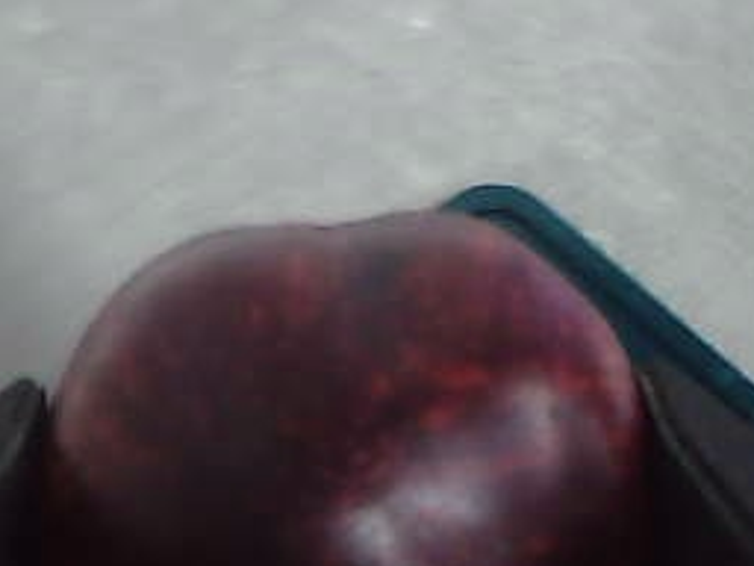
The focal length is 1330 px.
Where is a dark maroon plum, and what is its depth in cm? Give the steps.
Pixel: (346, 464)
Opposite edges: (45, 504), (640, 504)
Size in pixels = 640 − 45 = 595 px
Physical size ≈ 4.7 cm
Distance from the camera = focal length × physical size ÷ size in pixels = 1330 × 4.7 ÷ 595 = 10.5 cm
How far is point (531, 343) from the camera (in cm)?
10.6
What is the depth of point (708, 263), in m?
0.54
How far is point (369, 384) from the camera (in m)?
0.10
